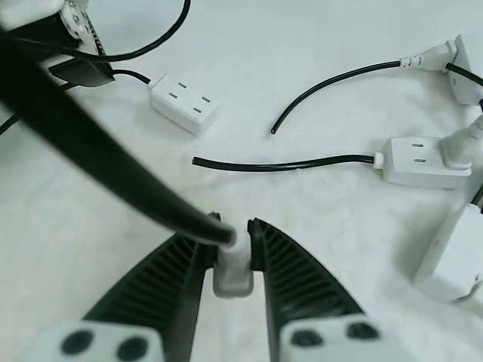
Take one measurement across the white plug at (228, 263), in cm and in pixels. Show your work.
Actual size ≈ 1.2 cm
Endpoints: (216, 263), (250, 263)
Apparent size = 250 - 216 = 34 px
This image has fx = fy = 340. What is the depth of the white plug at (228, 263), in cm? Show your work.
Distance = focal length · actual size / apparent size = 340 · 1.2 / 34 = 12.0 cm
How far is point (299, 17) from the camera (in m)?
0.325
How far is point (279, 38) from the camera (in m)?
0.314
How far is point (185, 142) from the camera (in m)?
0.273
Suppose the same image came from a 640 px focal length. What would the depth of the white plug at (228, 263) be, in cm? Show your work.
Distance = focal length · actual size / apparent size = 640 · 1.2 / 34 = 22.6 cm
